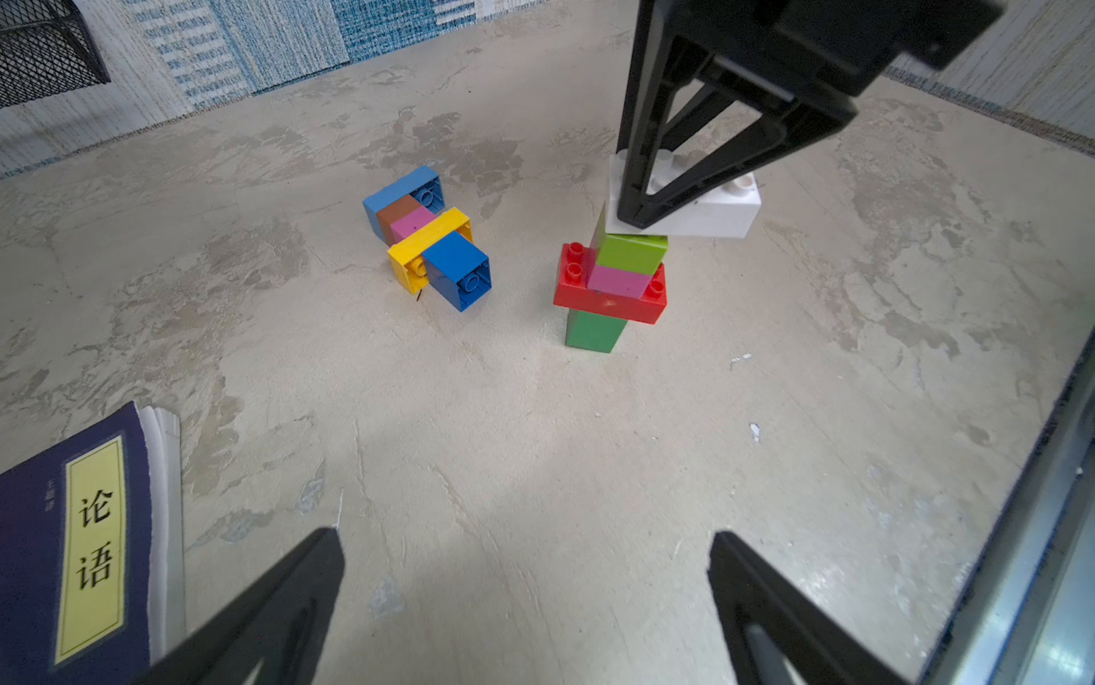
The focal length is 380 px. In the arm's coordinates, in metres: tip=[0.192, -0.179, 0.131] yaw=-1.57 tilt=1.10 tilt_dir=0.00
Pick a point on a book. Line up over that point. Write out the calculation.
Book: pixel (93, 619)
Going straight down, the gripper lands at: (532, 589)
Offset right in the image ~ -0.196 m
Offset up in the image ~ -0.012 m
Image right, in the arm's axes = (cos(yaw), sin(yaw)) = (cos(-1.57), sin(-1.57)) = (0.001, -1.000)
Image up, in the arm's axes = (-sin(yaw), cos(yaw)) = (1.000, 0.001)
Move = offset right * image right + offset up * image up = -0.196 * (0.001, -1.000) + (-0.012) * (1.000, 0.001) = (-0.012, 0.196) m
New position = tip + move = (0.192, -0.179) + (-0.012, 0.196) = (0.180, 0.017) m
Length of the move = sqrt((-0.012)**2 + 0.196**2) = 0.196 m
Already lined up (within 0.02 m)? 0.196 >= 0.02, so no
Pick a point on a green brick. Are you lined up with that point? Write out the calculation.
Green brick: pixel (595, 331)
Going straight down, the gripper lands at: (532, 589)
Offset right in the image ~ 0.041 m
Offset up in the image ~ 0.128 m
Image right, in the arm's axes = (cos(yaw), sin(yaw)) = (cos(-1.57), sin(-1.57)) = (0.001, -1.000)
Image up, in the arm's axes = (-sin(yaw), cos(yaw)) = (1.000, 0.001)
Move = offset right * image right + offset up * image up = 0.041 * (0.001, -1.000) + 0.128 * (1.000, 0.001) = (0.128, -0.041) m
New position = tip + move = (0.192, -0.179) + (0.128, -0.041) = (0.320, -0.220) m
Length of the move = sqrt(0.128**2 + (-0.041)**2) = 0.134 m
Lined up (within 0.02 m)? 0.134 >= 0.02, so no
